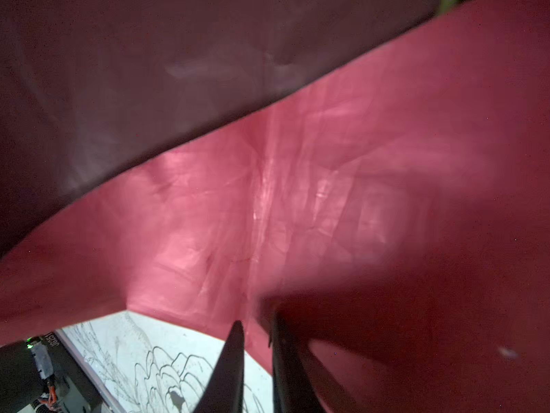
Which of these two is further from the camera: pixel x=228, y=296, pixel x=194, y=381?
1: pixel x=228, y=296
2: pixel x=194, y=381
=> 2
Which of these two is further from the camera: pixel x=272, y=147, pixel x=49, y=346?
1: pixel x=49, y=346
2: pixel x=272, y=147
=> 1
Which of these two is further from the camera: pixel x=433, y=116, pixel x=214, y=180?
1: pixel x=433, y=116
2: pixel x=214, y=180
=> 2
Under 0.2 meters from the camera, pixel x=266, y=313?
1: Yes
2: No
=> 1
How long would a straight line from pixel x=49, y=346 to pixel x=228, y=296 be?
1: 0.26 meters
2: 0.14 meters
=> 1
